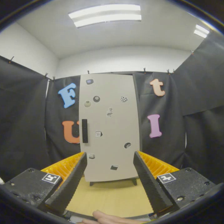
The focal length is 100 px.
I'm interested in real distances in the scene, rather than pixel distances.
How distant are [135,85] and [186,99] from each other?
34.16 inches

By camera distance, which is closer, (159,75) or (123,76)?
(123,76)

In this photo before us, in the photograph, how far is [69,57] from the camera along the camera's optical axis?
234.7 centimetres

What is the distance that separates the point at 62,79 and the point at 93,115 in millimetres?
1242

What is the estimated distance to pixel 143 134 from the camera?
1.261 meters

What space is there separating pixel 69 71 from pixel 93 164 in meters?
2.454

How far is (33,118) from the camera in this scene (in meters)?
1.067

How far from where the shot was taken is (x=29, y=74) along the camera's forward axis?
38.72 inches

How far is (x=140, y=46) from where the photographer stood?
2034 mm

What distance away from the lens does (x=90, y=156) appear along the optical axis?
576 mm

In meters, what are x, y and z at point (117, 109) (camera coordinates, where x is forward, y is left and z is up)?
(0.651, -0.039, 0.017)

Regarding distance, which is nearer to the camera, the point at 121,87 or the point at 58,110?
the point at 121,87

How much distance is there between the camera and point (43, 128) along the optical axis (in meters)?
1.201

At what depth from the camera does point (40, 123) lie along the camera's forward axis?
1.170m

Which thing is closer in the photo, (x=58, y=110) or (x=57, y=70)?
(x=58, y=110)

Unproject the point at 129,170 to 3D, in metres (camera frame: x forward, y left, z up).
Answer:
(0.586, -0.126, -0.461)

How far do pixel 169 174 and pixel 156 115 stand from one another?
4.361 ft
